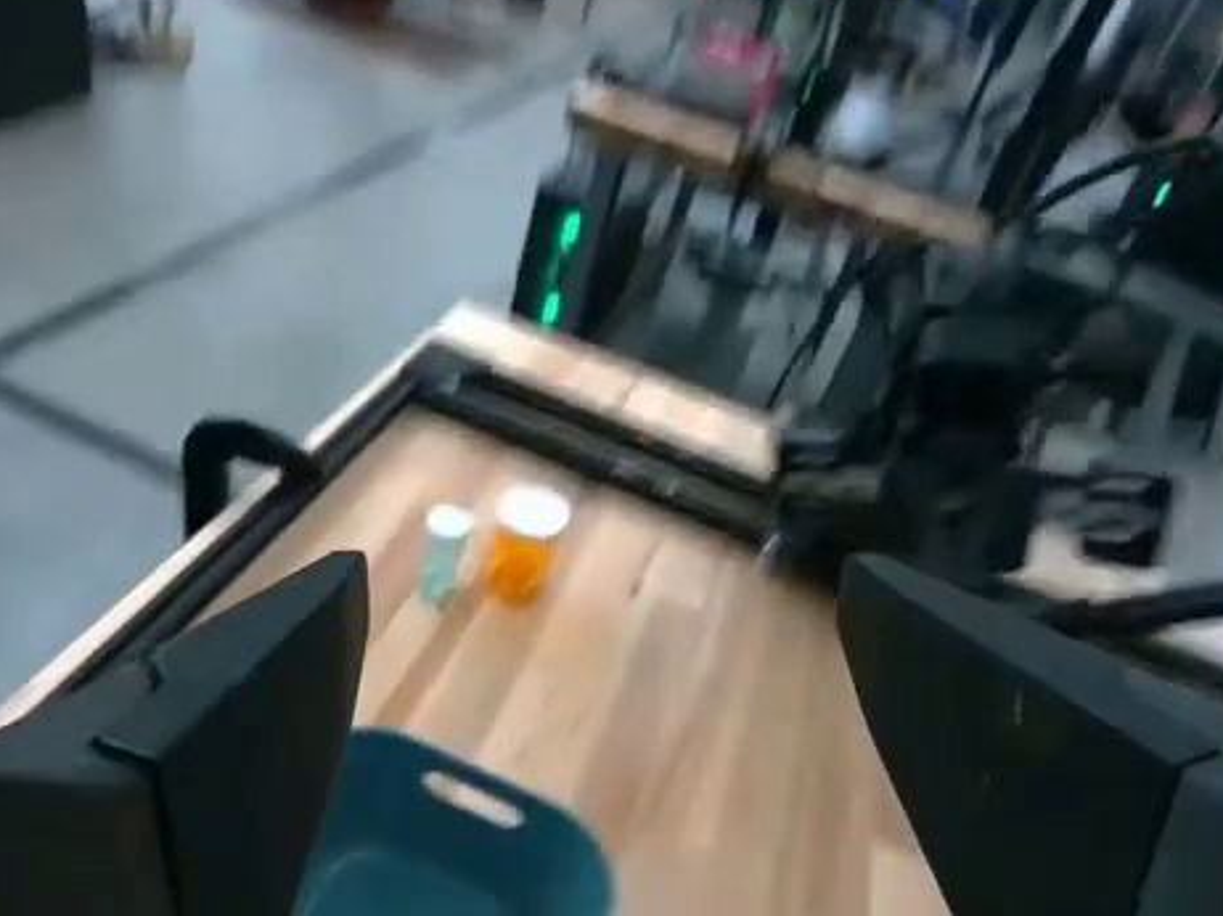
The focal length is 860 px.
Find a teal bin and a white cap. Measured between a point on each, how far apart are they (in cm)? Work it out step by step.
Teal bin: at (446, 845), depth ≈ 41.0 cm
White cap: at (533, 509), depth ≈ 55.3 cm
Gap in the image plane ≈ 15.6 cm
Depth gap = 55.3 - 41.0 = 14.3 cm
Total distance = √(gap in the image plane² + depth gap²) = √(15.6² + 14.3²) = 21.2 cm
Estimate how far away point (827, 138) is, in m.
1.648
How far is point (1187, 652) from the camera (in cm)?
64.4
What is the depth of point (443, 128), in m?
3.926
